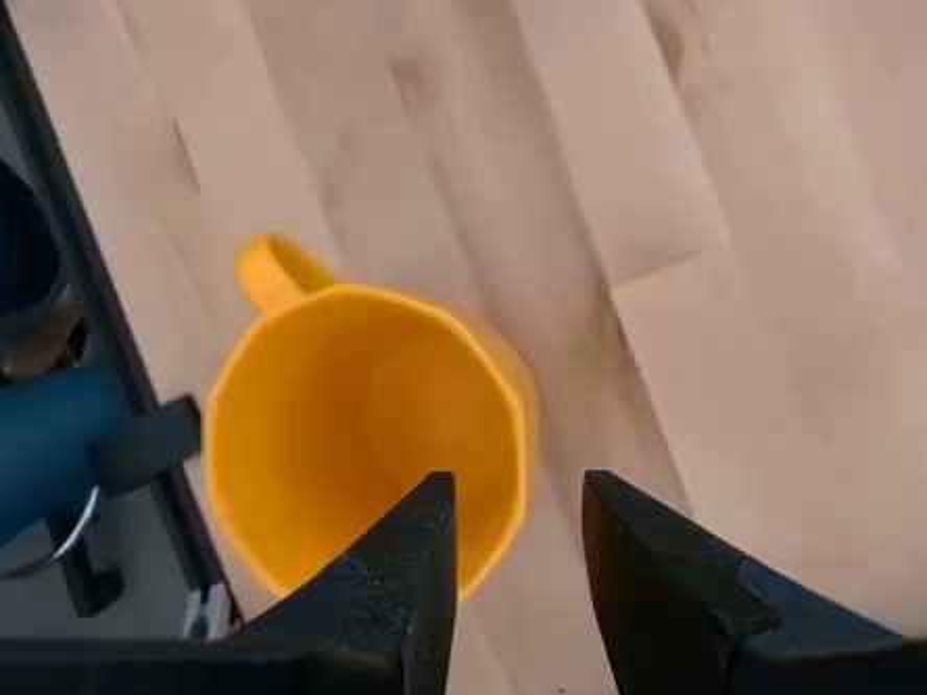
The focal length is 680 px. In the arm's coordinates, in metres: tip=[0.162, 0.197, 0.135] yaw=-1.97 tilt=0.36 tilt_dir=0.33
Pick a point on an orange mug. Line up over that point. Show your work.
Orange mug: at (316, 472)
Spot straight below the gripper: (591, 392)
Gap right in the image ≈ -0.082 m
Gap up in the image ≈ -0.022 m
Image right, in the arm's axes = (cos(yaw), sin(yaw)) = (cos(-1.97), sin(-1.97)) = (-0.389, -0.921)
Image up, in the arm's axes = (-sin(yaw), cos(yaw)) = (0.921, -0.389)
Move = gap right · image right + gap up · image up = -0.082 · (-0.389, -0.921) + (-0.022) · (0.921, -0.389) = (0.012, 0.084) m
New position = tip + move = (0.162, 0.197) + (0.012, 0.084) = (0.174, 0.281) m
Distance to move = √(0.012² + 0.084²) = 0.085 m
Already lined up (within 0.02 m)? 0.085 ≥ 0.02, so no
